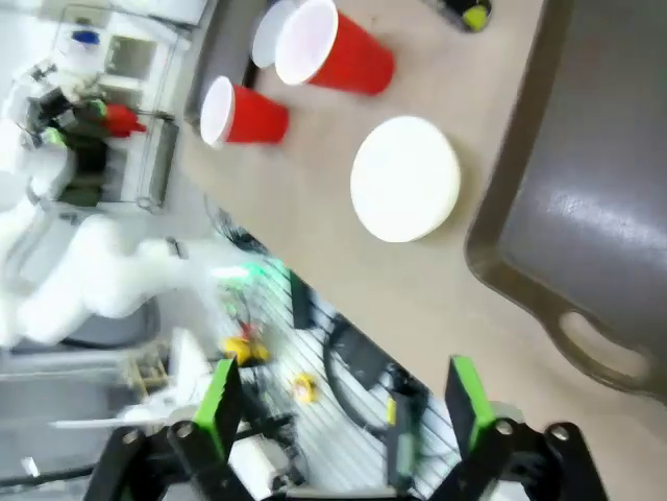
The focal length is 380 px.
1. Between the handle at pixel column 599, row 356 and the point at column 246, row 372, what's closest to the camera?
Should be the handle at pixel column 599, row 356.
2. Between the point at column 417, row 52 and the point at column 621, row 61, what's closest to the camera?
Should be the point at column 621, row 61.
3. Between the point at column 636, row 310 and the point at column 225, row 224, what's closest to the camera?
Should be the point at column 636, row 310.
4. Measure how far the handle at pixel column 599, row 356 and the point at column 225, row 224 are from each other.
It's about 83.8 cm.
5. What's the camera's distance to the point at column 319, row 318?
Close to 72.1 cm.
